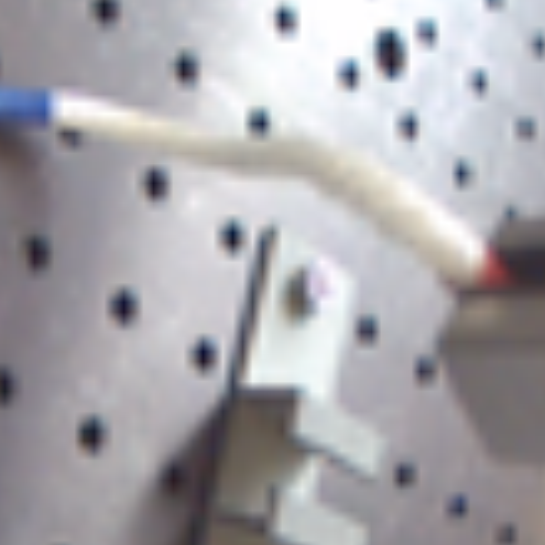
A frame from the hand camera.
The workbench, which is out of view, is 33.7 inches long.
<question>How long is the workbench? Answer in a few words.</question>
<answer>33.7 inches</answer>
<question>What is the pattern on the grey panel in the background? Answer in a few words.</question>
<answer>Scattered dark round holes</answer>
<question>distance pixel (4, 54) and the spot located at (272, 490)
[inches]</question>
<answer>~3.9 inches</answer>
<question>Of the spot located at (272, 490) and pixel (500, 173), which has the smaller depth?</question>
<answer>the spot located at (272, 490)</answer>
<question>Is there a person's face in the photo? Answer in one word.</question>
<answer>No</answer>
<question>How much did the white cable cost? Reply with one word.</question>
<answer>Unknown</answer>
